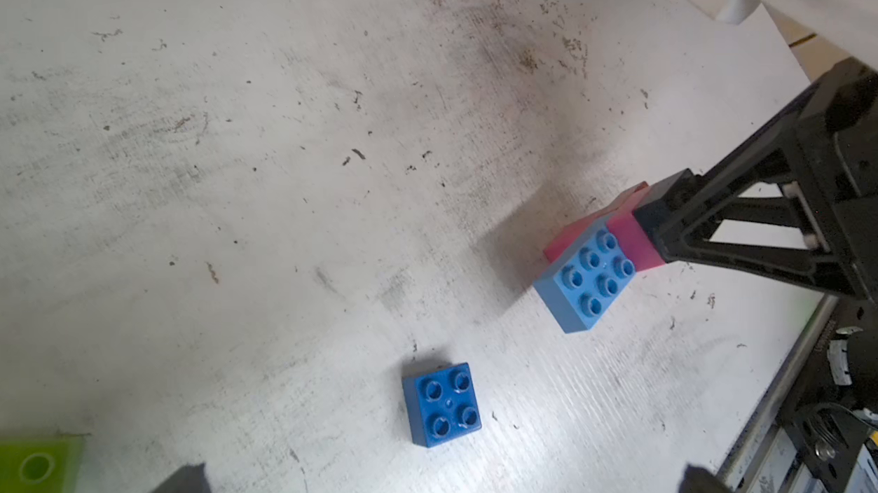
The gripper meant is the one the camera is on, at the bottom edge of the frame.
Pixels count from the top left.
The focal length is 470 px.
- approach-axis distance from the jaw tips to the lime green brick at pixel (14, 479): 0.04 m
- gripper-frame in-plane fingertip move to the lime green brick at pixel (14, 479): 0.15 m to the left and 0.06 m down
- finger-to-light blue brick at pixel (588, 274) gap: 0.17 m
